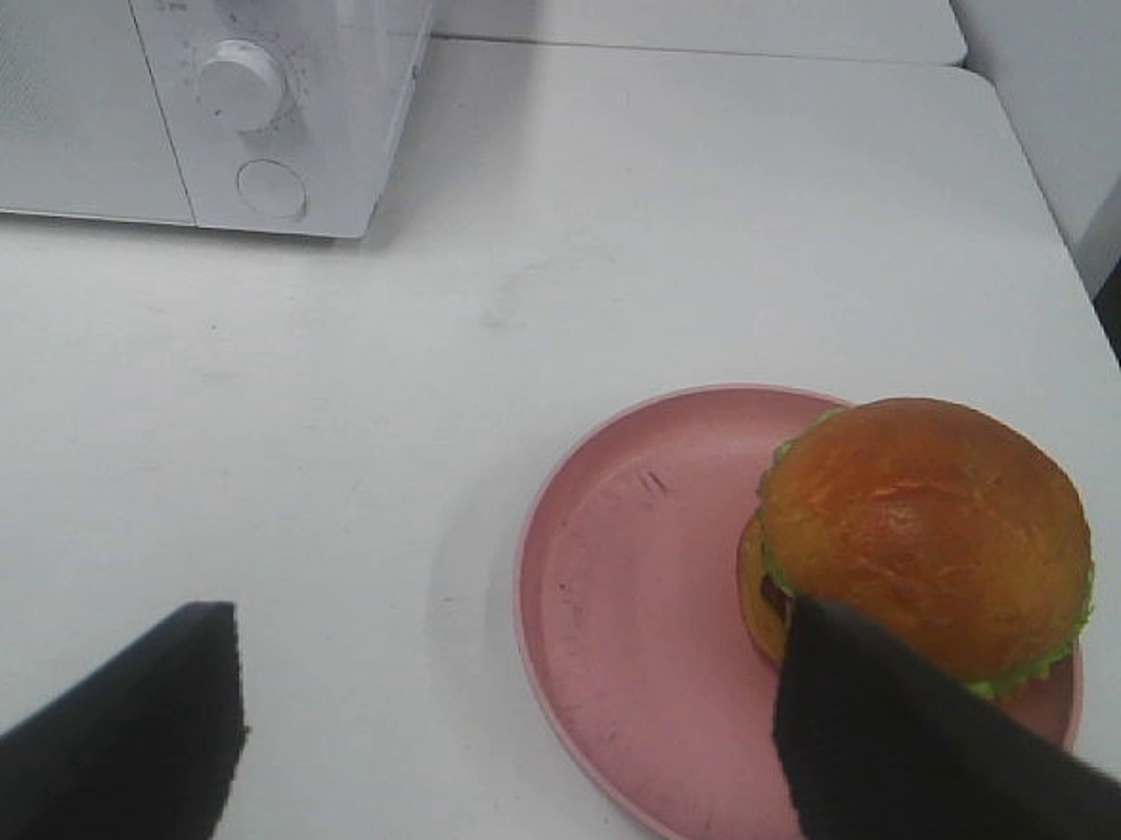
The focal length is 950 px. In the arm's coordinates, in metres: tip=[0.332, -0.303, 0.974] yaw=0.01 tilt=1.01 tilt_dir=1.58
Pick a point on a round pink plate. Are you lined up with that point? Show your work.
Round pink plate: at (636, 634)
Going straight down, the gripper lands: below the picture
Gap right in the picture ≈ 0.058 m
Gap up in the picture ≈ 0.114 m
Picture right, in the arm's axes = (cos(yaw), sin(yaw)) = (cos(0.01), sin(0.01)) = (1.000, 0.010)
Picture up, in the arm's axes = (-sin(yaw), cos(yaw)) = (-0.010, 1.000)
Move = gap right × picture right + gap up × picture up = 0.058 × (1.000, 0.010) + 0.114 × (-0.010, 1.000) = (0.057, 0.115) m
Target = tip + move = (0.332, -0.303) + (0.057, 0.115) = (0.389, -0.188) m
Length of the move = √(0.057² + 0.115²) = 0.128 m
Lined up (within 0.02 m)? 0.128 ≥ 0.02, so no
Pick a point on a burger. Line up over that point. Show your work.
Burger: at (923, 527)
Going straight down, the gripper lands: below the picture
Gap right in the picture ≈ 0.120 m
Gap up in the picture ≈ 0.089 m
Picture right, in the arm's axes = (cos(yaw), sin(yaw)) = (cos(0.01), sin(0.01)) = (1.000, 0.010)
Picture up, in the arm's axes = (-sin(yaw), cos(yaw)) = (-0.010, 1.000)
Move = gap right × picture right + gap up × picture up = 0.120 × (1.000, 0.010) + 0.089 × (-0.010, 1.000) = (0.119, 0.090) m
Target = tip + move = (0.332, -0.303) + (0.119, 0.090) = (0.451, -0.213) m
Length of the move = √(0.119² + 0.090²) = 0.149 m
Lined up to begin with (within 0.02 m)? 0.149 ≥ 0.02, so no
